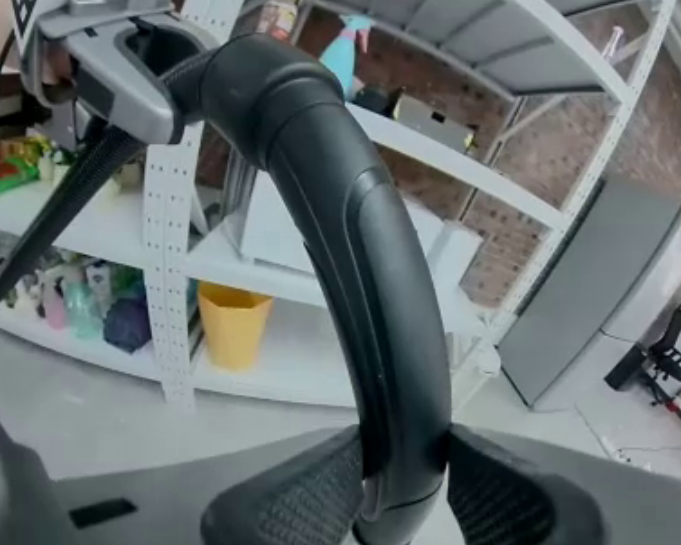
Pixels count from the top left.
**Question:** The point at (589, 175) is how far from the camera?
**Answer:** The point at (589, 175) sits about 0.524 m away.

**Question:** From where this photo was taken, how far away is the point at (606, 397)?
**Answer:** 1.515 m, roughly.

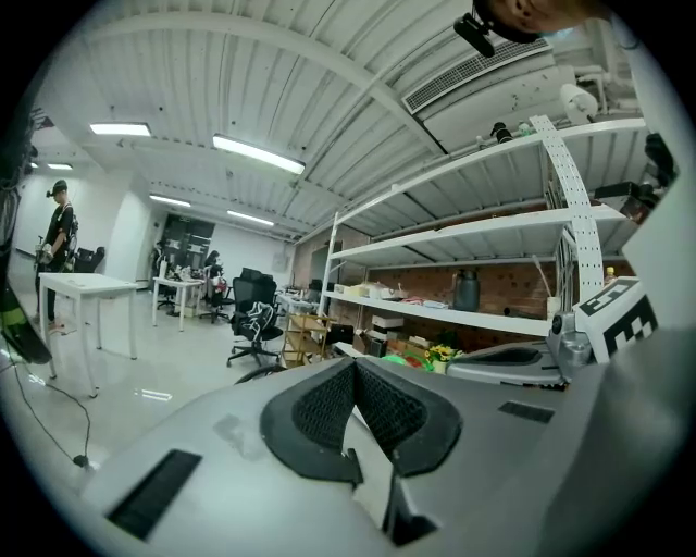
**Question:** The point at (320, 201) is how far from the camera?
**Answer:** The point at (320, 201) sits about 3.339 m away.

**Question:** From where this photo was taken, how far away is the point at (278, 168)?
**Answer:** 2.333 m, roughly.

